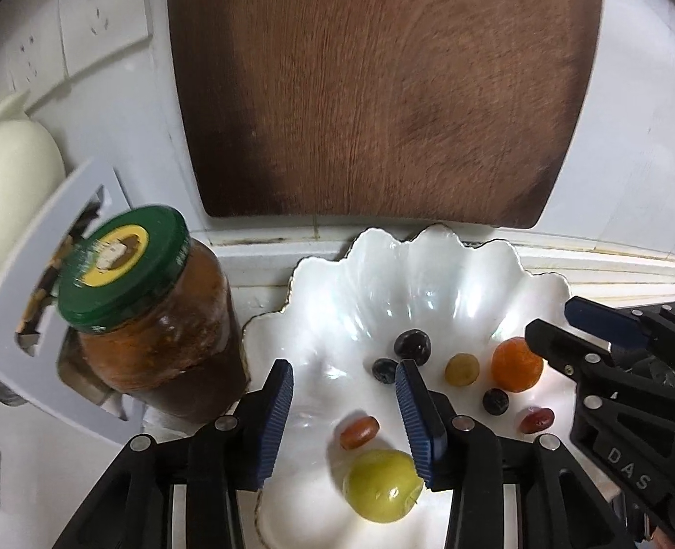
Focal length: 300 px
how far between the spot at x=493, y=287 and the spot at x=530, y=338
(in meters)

Approx. 0.124 meters

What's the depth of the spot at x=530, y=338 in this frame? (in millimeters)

Approx. 129 millimeters

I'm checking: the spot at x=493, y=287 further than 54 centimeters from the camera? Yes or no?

No

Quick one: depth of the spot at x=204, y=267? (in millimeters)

Approx. 150 millimeters

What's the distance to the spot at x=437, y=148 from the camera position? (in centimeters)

Approx. 17.2 centimeters

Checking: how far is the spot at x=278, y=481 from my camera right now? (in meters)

Approx. 0.135 meters

